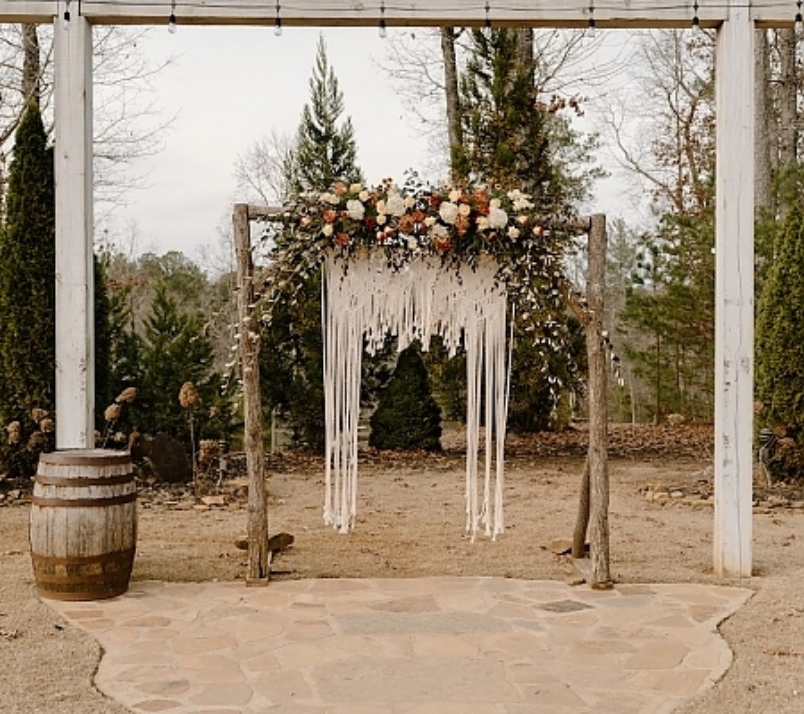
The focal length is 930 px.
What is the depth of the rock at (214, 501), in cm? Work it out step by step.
Endpoints: (202, 501), (226, 499)
Actual span ≈ 18.7 cm
Span in pixels = √((226 - 202)² + (501 - 499)²) = 24 px
Distance from the camera = focal length × actual span / span in pixels = 930 × 18.7 / 24 = 724.6 cm
